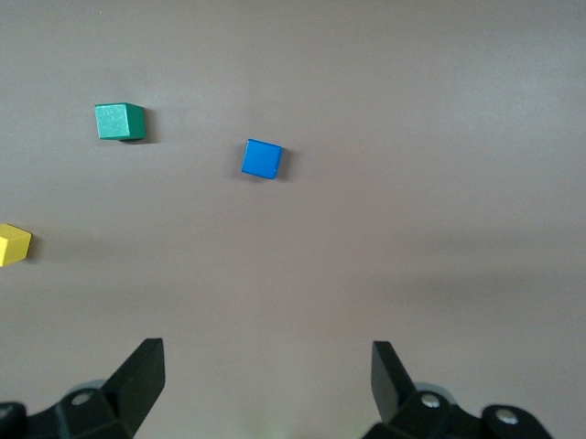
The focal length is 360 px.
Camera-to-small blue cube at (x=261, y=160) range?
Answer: 0.510 meters
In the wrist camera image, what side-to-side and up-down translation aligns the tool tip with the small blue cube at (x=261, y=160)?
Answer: 0.035 meters left; 0.106 meters up
